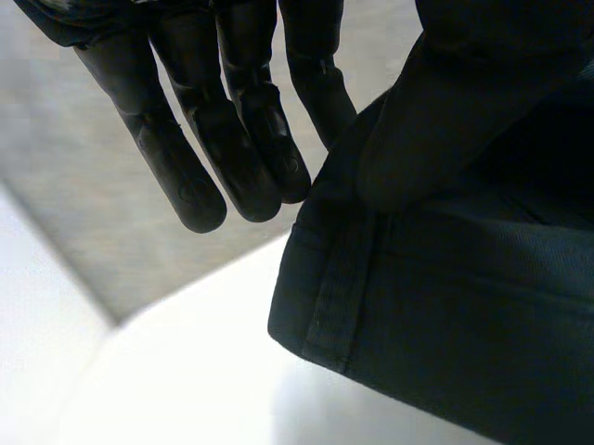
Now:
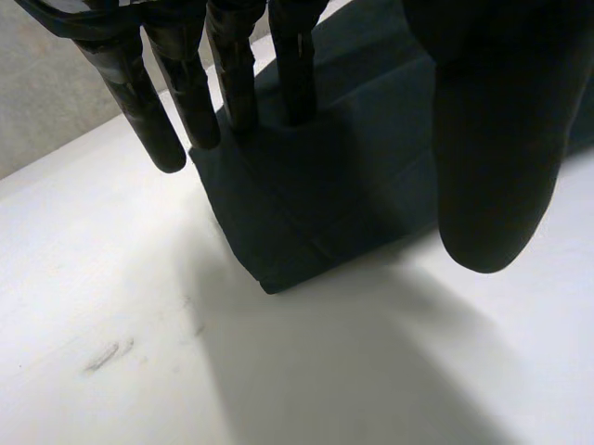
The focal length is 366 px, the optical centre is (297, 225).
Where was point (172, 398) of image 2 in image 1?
out of view
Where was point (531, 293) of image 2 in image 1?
out of view
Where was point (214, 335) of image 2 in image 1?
out of view
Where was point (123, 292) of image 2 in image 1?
out of view
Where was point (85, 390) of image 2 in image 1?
out of view
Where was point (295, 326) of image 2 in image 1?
out of view
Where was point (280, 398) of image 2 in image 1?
out of view
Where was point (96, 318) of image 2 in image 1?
out of view
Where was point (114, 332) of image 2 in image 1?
out of view
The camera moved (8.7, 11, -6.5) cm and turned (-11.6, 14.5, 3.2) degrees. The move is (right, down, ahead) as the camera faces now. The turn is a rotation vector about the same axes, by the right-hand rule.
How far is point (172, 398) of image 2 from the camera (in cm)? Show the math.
Same point in image 1: out of view, so can't triangulate
Depth by eye: about 17.5 cm
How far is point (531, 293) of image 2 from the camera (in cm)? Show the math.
Same point in image 1: out of view, so can't triangulate
Depth by eye: about 15.9 cm
